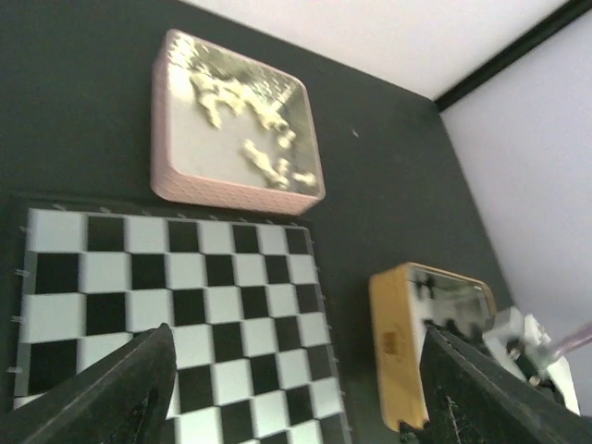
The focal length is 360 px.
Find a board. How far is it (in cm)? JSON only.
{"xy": [107, 273], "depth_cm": 27.8}
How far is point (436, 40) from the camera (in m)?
0.666
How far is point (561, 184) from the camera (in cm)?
65.6
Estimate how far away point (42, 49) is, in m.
0.335
